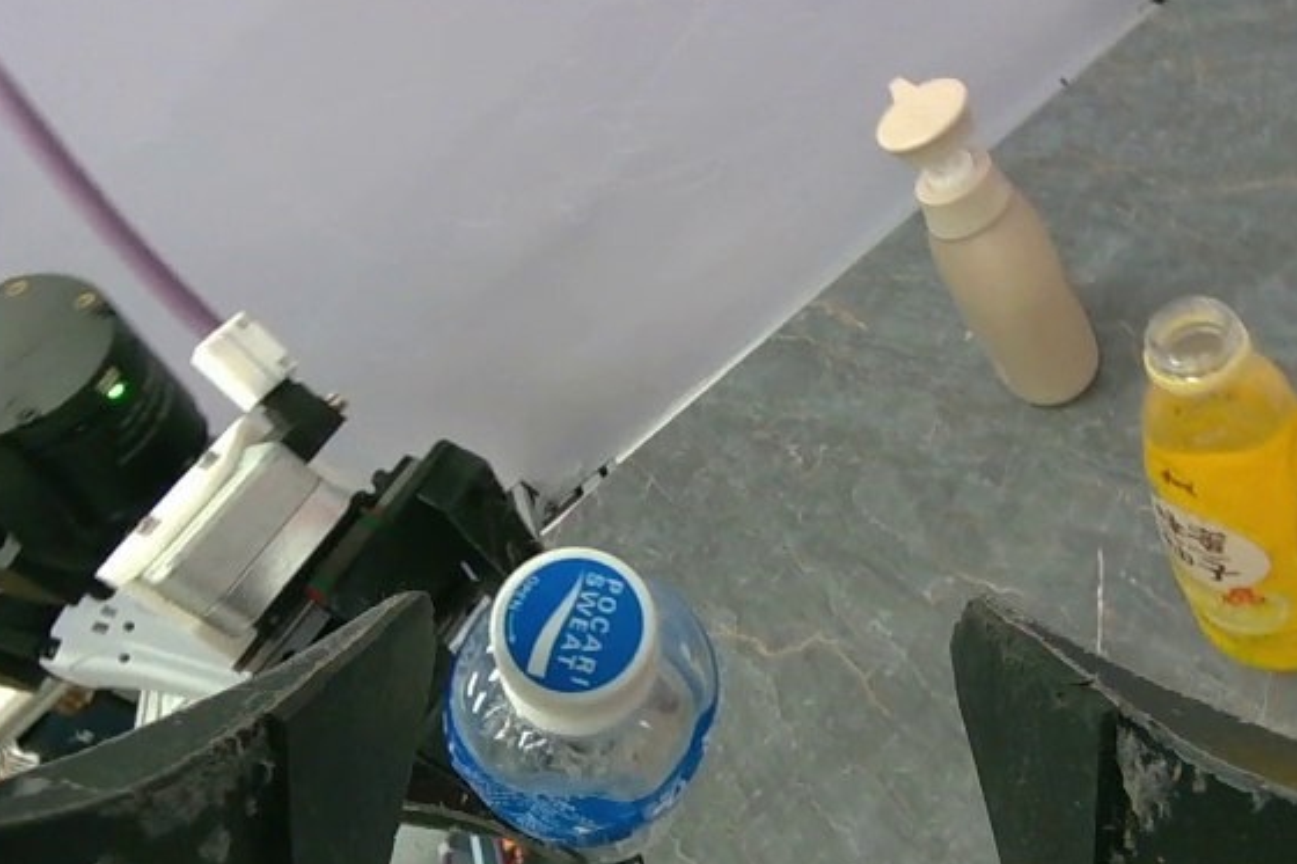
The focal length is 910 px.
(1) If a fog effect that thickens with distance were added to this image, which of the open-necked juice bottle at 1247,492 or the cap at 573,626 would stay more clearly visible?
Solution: the cap
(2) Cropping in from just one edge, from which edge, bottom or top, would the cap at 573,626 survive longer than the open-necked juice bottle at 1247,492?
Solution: top
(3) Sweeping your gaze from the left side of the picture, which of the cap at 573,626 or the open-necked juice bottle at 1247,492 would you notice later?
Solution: the open-necked juice bottle
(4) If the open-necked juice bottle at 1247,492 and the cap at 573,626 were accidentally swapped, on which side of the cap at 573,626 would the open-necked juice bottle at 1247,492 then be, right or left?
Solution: left
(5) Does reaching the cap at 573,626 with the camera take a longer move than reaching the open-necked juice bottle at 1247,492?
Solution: no
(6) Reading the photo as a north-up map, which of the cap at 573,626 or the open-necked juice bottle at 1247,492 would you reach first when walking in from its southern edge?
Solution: the cap
